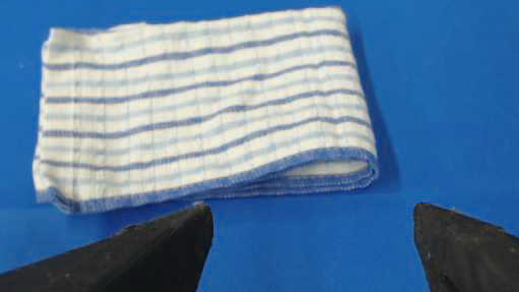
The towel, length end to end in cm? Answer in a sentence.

In real life, the towel is about 18.3 cm long.

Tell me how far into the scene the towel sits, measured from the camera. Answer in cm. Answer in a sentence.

The distance from the camera to the towel comes out to 38.1 cm.

